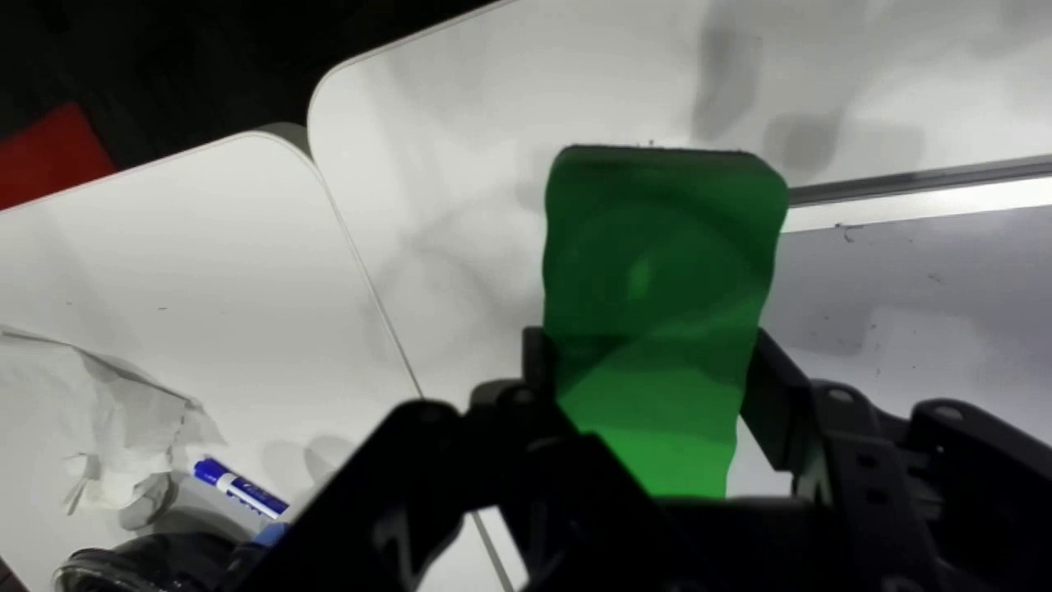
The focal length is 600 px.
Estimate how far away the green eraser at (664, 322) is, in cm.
14.6
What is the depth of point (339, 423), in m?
0.47
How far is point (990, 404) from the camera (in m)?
0.28
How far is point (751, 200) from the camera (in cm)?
13.9
